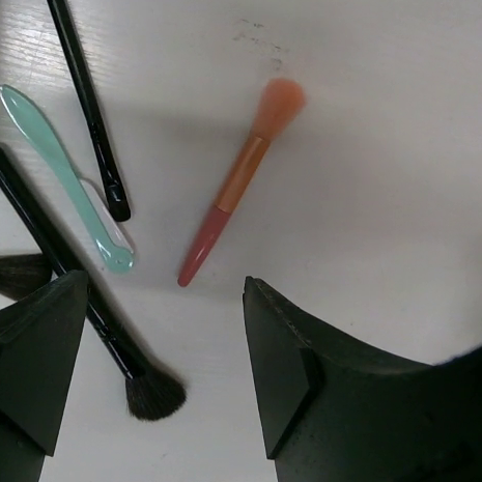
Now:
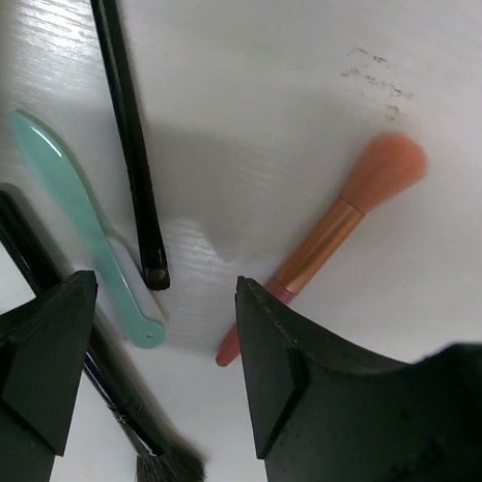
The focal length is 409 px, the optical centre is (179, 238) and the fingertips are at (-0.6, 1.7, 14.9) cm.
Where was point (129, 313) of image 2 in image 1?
[102, 243]
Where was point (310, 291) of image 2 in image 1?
[244, 213]
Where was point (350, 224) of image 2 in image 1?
[261, 151]
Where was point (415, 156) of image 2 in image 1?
[297, 93]
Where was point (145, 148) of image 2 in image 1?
[99, 107]
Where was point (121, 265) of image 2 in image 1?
[92, 203]
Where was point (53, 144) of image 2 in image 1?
[32, 109]
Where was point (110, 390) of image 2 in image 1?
[93, 309]
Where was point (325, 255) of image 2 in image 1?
[248, 177]
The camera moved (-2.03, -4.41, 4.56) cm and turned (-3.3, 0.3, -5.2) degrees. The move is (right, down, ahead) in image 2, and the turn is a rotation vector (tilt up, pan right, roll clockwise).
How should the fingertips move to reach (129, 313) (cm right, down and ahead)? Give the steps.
In image 1: (102, 243)
Lens distortion: small
Corrected for the turn = (102, 243) rotated by (3.3, -0.3, 5.2) degrees = (101, 212)
Parallax in y = 212 − 313 = -101 px
Pixels from centre = 212 − 238 = -26 px
Depth = (focal length × move down − pixels from centre × move ahead) ÷ parallax = (409 × (-4.41) − (-26) × 4.56) ÷ (-101) = (-1803.69 − (-118.56)) ÷ (-101) = -1685.13 ÷ (-101) = 16.7 cm
Right of the camera = (x − centre x) × depth ÷ focal length = (129 − 179) × 16.7 ÷ 409 = -2.0 cm
Down from the camera = (y − centre y) × depth ÷ focal length = (313 − 238) × 16.7 ÷ 409 = 3.1 cm
Offset = (right, down, depth) − fingertips = (-2.0, 3.1, 16.7) − (-0.6, 1.7, 14.9) = (-1.4, 1.4, 1.8) cm
Between the fingers? no
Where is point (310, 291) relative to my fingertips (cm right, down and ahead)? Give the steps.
In image 1: (244, 213)
Lens distortion: small
Corrected for the turn = (244, 213) rotated by (3.3, -0.3, 5.2) degrees = (245, 195)
Parallax in y = 195 − 291 = -96 px
Pixels from centre = 195 − 238 = -43 px
Depth = (focal length × move down − pixels from centre × move ahead) ÷ parallax = (409 × (-4.41) − (-43) × 4.56) ÷ (-96) = (-1803.69 − (-196.08)) ÷ (-96) = -1607.61 ÷ (-96) = 16.7 cm
Right of the camera = (x − centre x) × depth ÷ focal length = (310 − 179) × 16.7 ÷ 409 = 5.3 cm
Down from the camera = (y − centre y) × depth ÷ focal length = (291 − 238) × 16.7 ÷ 409 = 2.2 cm
Offset = (right, down, depth) − fingertips = (5.3, 2.2, 16.7) − (-0.6, 1.7, 14.9) = (5.9, 0.5, 1.8) cm
Between the fingers? no
